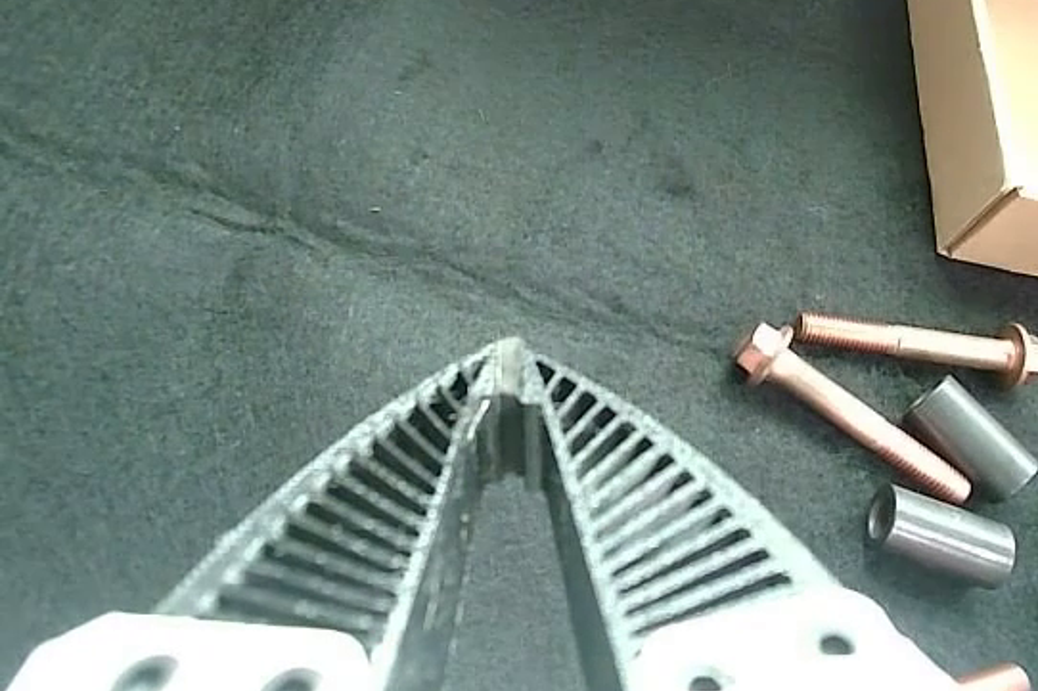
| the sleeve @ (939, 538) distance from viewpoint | 21.8 cm |
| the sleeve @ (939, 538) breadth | 1.7 cm |
